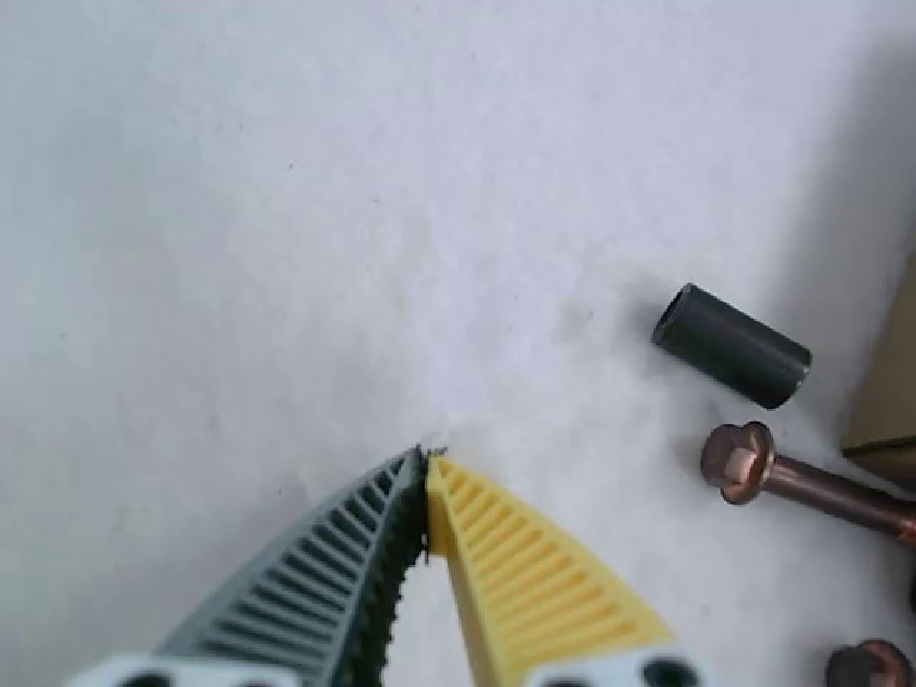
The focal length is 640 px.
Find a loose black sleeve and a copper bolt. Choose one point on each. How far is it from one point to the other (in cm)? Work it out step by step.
Loose black sleeve: pixel (730, 347), depth ≈ 15.6 cm
Copper bolt: pixel (800, 480), depth ≈ 15.2 cm
Difference across the image ≈ 3.4 cm
Depth difference = 15.6 − 15.2 = 0.4 cm
Distance = √(difference across the image² + depth difference²) = √(3.4² + 0.4²) = 3.4 cm
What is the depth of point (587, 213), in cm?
18.1
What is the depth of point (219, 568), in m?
0.15
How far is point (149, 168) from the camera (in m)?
0.18
